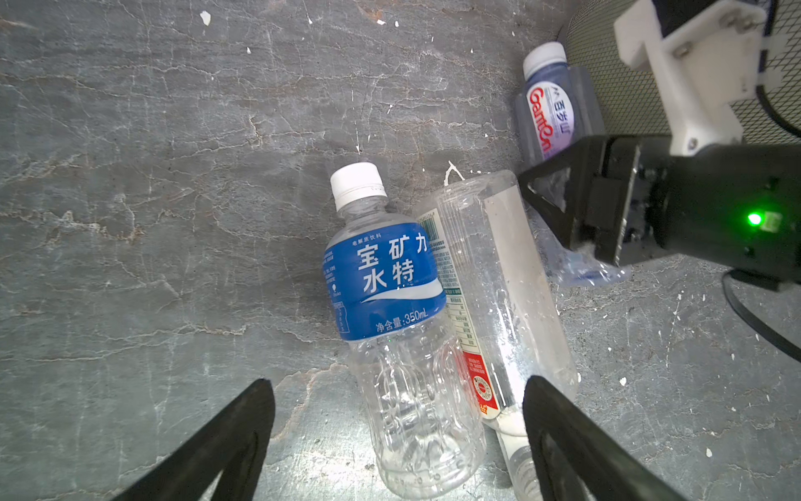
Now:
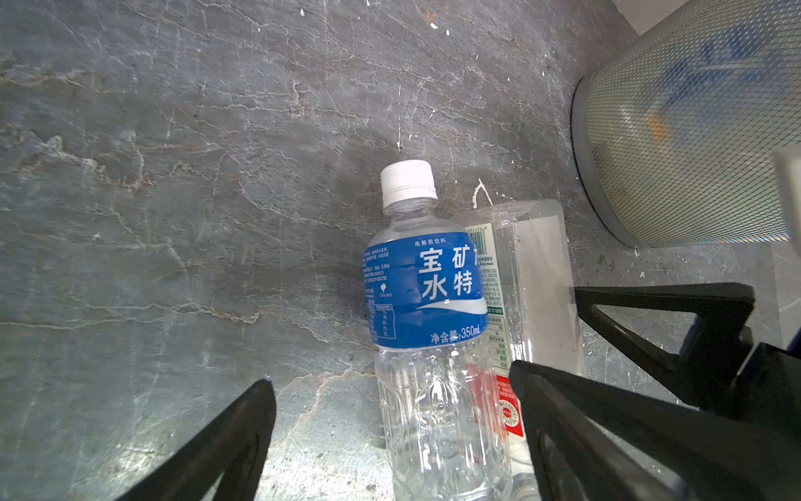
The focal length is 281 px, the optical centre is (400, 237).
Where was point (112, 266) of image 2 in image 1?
[123, 304]
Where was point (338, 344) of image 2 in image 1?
[321, 342]
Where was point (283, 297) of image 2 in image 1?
[265, 308]
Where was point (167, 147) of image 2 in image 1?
[151, 200]
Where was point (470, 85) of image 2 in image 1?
[428, 70]
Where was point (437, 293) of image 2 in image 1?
[377, 285]
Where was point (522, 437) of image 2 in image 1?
[497, 410]
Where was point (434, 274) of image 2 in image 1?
[372, 269]
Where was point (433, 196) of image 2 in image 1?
[379, 193]
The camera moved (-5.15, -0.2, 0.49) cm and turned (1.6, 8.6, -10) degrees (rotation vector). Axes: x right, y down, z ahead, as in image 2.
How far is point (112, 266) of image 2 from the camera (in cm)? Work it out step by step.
Same point in image 1: (123, 304)
Lens distortion: small
Corrected for the turn = (123, 304) rotated by (-1.6, -8.6, 10) degrees = (12, 263)
Shift in x = 12 - 112 = -100 px
Pixels from centre = 12 - 400 = -388 px
Depth = (focal length * move right - pixels from centre * move ahead) / shift = (281 * (-5.15) - (-388) * 0.49) / (-100) = (-1447.15 - (-190.12)) / (-100) = -1257.03 / (-100) = 12.6 cm
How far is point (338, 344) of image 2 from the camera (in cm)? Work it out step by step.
Same point in image 1: (321, 342)
Lens distortion: small
Corrected for the turn = (321, 342) rotated by (-1.6, -8.6, 10) degrees = (253, 337)
Shift in x = 253 - 338 = -85 px
Pixels from centre = 253 - 400 = -147 px
Depth = (focal length * move right - pixels from centre * move ahead) / shift = (281 * (-5.15) - (-147) * 0.49) / (-85) = (-1447.15 - (-72.03)) / (-85) = -1375.12 / (-85) = 16.2 cm
